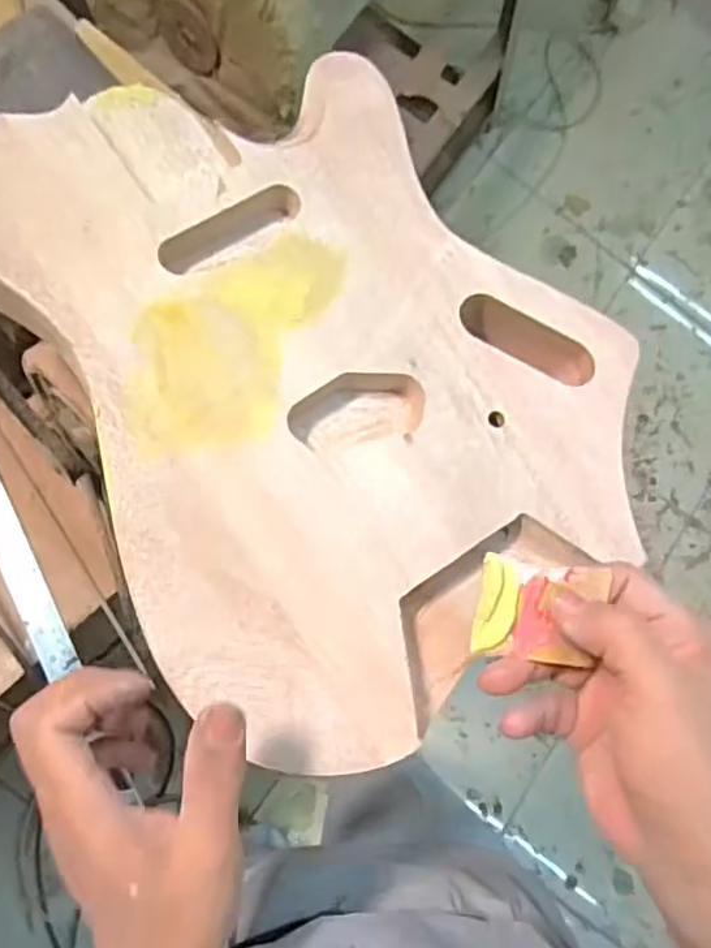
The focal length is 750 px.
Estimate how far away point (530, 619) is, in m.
0.33
